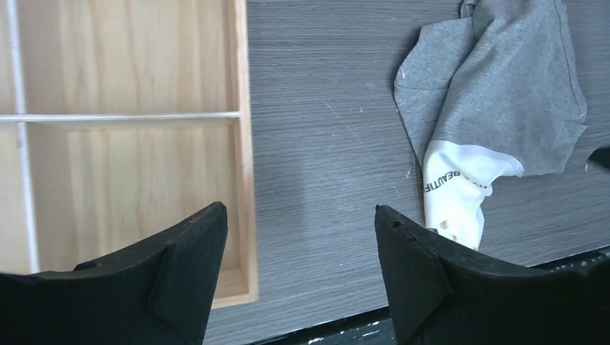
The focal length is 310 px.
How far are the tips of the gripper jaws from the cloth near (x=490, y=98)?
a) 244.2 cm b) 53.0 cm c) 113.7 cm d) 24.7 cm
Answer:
d) 24.7 cm
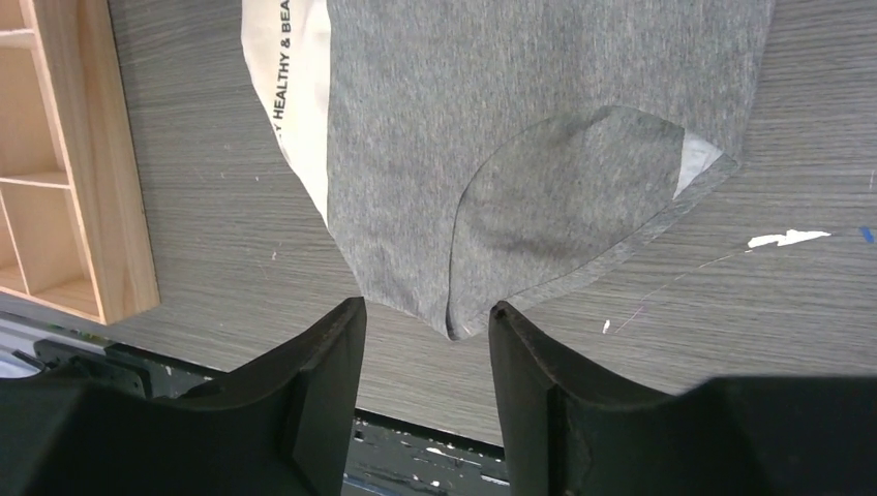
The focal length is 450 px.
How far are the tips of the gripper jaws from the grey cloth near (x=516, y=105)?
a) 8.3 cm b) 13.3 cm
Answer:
b) 13.3 cm
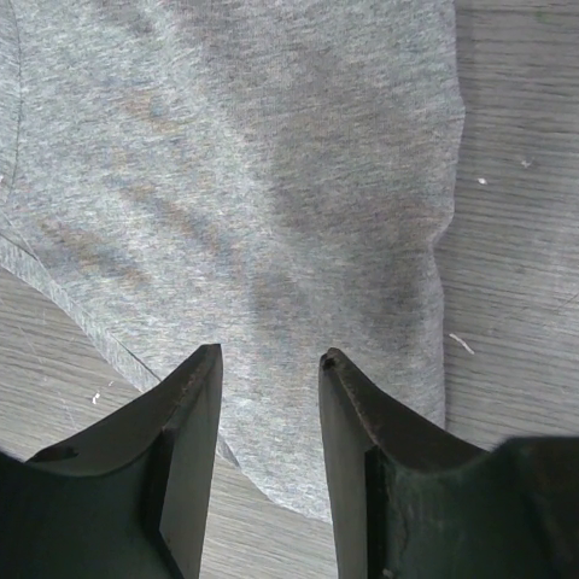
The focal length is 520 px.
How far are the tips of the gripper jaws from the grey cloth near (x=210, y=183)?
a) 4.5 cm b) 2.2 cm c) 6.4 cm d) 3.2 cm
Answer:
c) 6.4 cm
